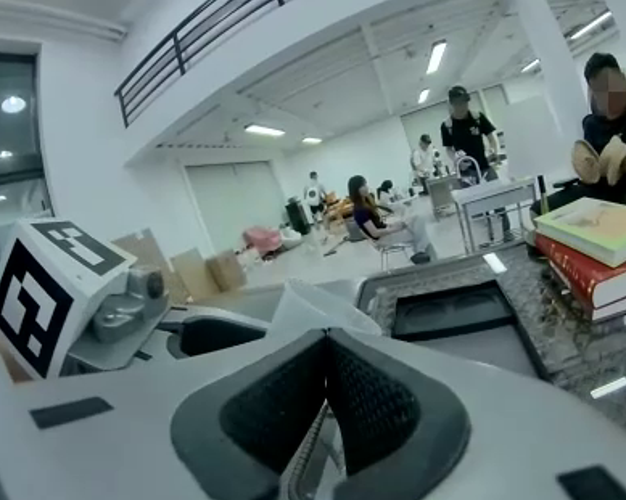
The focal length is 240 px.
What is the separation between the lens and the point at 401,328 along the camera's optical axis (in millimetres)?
451

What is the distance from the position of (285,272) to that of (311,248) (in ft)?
3.40

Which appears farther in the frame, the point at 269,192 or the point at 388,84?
the point at 269,192

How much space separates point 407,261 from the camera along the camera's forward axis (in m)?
2.36

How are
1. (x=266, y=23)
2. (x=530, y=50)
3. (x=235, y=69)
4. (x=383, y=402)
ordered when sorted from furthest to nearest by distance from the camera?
(x=530, y=50) > (x=235, y=69) > (x=266, y=23) > (x=383, y=402)

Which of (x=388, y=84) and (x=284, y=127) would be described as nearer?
(x=388, y=84)

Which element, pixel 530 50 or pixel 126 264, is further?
pixel 530 50

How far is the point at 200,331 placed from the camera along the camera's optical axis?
17.4 centimetres

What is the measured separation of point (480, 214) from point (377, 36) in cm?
240.5

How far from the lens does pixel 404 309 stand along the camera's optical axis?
0.50 metres

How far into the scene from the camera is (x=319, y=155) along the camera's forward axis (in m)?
5.41

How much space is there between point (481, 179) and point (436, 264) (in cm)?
164.8

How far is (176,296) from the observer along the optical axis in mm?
3473

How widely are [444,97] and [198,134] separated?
514.5 centimetres

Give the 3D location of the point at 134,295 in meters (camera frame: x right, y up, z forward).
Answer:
(-0.114, -0.032, 0.139)

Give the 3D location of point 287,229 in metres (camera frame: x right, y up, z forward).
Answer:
(-0.625, 0.497, 5.839)

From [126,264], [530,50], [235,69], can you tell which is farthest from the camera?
[530,50]

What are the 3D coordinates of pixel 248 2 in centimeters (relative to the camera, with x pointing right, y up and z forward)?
(-76.5, 268.4, 182.2)

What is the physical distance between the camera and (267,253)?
18.008 ft

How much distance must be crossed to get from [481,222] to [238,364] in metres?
2.50

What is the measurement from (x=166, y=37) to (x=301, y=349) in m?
4.08

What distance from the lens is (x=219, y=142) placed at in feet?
14.05

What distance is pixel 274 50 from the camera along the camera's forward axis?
5.990 ft
